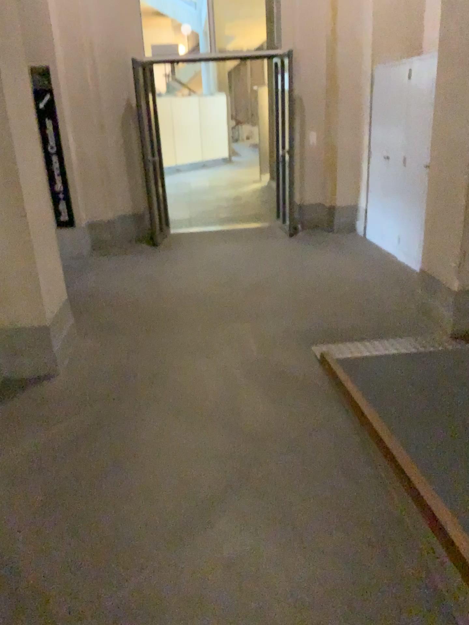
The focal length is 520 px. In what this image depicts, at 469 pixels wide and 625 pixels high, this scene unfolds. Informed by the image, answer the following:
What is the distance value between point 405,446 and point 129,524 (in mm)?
1238

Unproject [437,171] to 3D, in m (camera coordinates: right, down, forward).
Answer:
(1.40, -0.93, 3.60)

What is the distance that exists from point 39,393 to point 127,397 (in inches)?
23.0

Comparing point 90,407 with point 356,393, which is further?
point 90,407

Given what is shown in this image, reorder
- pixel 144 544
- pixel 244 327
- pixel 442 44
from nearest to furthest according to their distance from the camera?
pixel 144 544 → pixel 442 44 → pixel 244 327

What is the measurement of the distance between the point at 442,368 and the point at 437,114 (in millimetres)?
1697

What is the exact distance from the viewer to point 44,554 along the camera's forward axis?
79.2 inches

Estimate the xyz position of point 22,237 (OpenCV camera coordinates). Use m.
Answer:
(-1.26, -0.41, 3.12)

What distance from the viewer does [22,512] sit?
2.24 m

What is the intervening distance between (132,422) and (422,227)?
2497 mm

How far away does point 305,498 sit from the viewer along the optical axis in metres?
2.24

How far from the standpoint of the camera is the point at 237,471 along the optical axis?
7.96ft

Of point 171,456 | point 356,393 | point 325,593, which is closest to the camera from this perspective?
point 325,593

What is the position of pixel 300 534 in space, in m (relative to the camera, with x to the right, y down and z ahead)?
(0.26, 0.89, 2.05)

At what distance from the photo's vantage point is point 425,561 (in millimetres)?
1882

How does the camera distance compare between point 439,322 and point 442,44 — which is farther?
point 439,322

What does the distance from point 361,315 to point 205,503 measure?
235 cm

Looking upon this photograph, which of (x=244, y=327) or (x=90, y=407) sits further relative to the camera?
(x=244, y=327)

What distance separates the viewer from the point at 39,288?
3266mm

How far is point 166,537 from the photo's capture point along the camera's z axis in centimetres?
206

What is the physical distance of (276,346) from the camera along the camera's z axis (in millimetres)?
3713

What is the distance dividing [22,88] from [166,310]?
210cm

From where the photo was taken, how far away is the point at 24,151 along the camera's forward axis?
9.83ft
